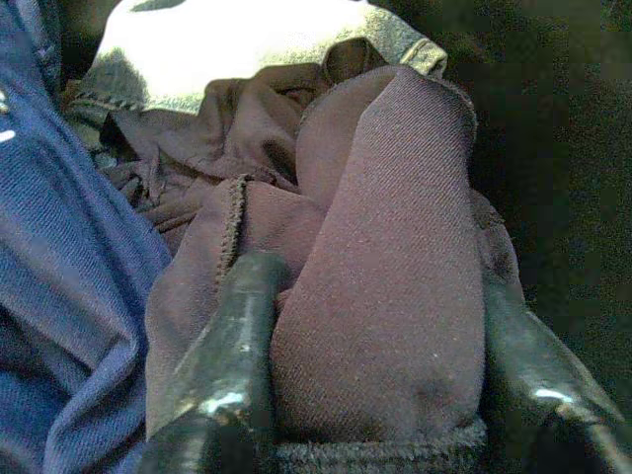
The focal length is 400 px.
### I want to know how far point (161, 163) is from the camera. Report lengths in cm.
18.0

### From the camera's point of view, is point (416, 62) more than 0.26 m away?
no

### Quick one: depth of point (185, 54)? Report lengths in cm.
21.8

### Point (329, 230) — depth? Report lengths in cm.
7.7

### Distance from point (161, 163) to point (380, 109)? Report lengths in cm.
12.3

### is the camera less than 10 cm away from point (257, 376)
yes

